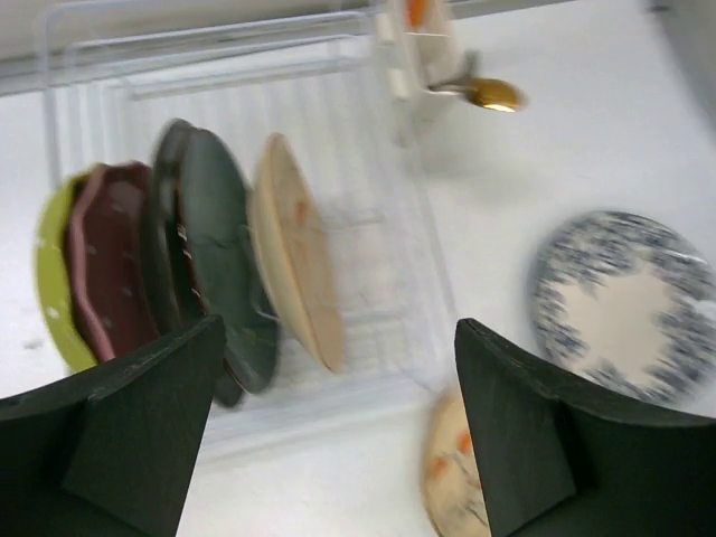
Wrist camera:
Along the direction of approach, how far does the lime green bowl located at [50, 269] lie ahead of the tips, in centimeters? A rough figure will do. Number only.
9
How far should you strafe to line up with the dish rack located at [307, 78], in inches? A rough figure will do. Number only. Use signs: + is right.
-2
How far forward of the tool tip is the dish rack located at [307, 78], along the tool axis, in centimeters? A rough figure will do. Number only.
42
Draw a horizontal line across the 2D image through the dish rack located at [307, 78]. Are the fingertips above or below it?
below
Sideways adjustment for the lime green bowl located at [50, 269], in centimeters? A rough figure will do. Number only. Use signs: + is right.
-18
